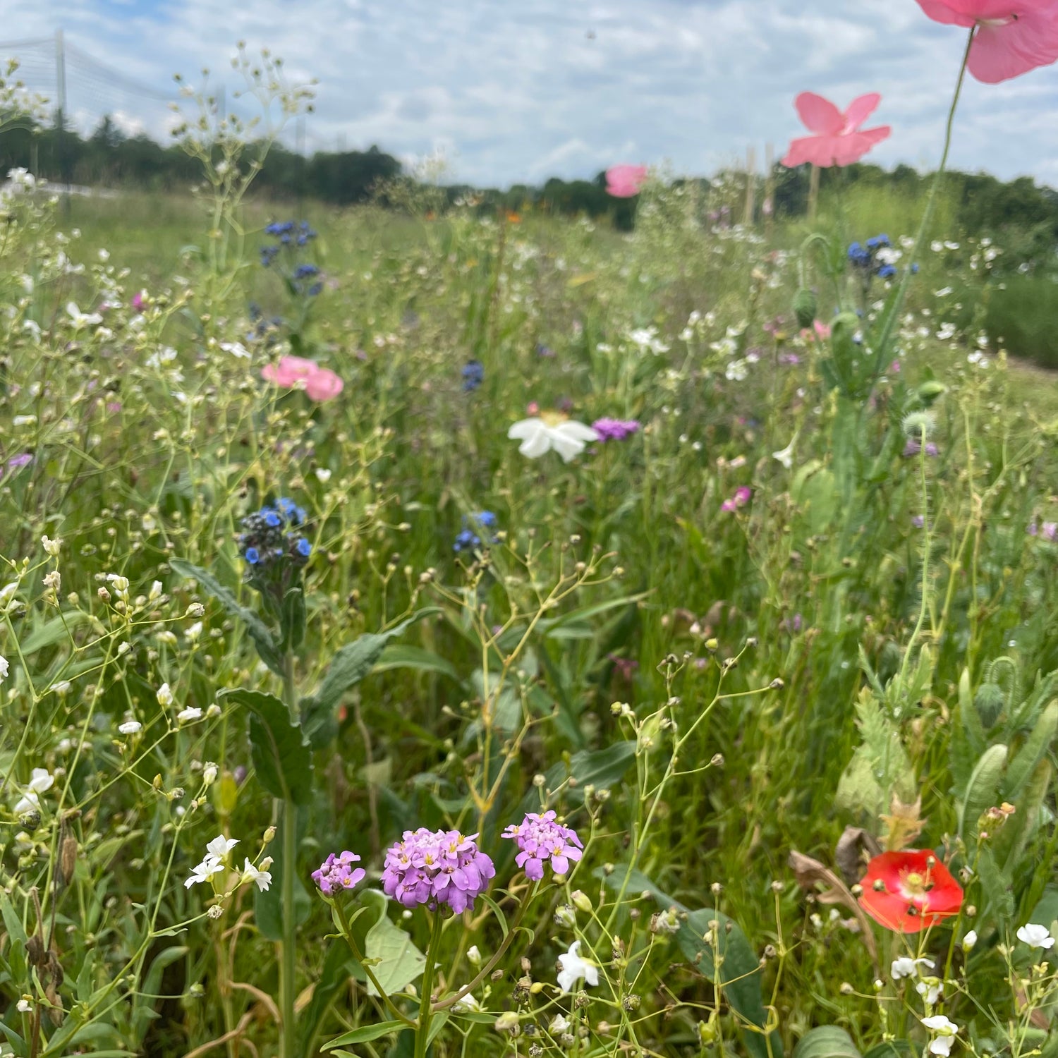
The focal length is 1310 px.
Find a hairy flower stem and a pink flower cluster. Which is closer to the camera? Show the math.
Hairy flower stem: pixel (922, 226), depth ≈ 79.7 cm
Pink flower cluster: pixel (437, 870), depth ≈ 47.6 cm
Comparison: 47.6 < 79.7
Closer to the camera: pink flower cluster
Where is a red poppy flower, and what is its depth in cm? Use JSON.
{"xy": [909, 891], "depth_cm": 64.8}
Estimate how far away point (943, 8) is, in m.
0.724
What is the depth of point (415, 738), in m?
0.872
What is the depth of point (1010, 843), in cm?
65.8
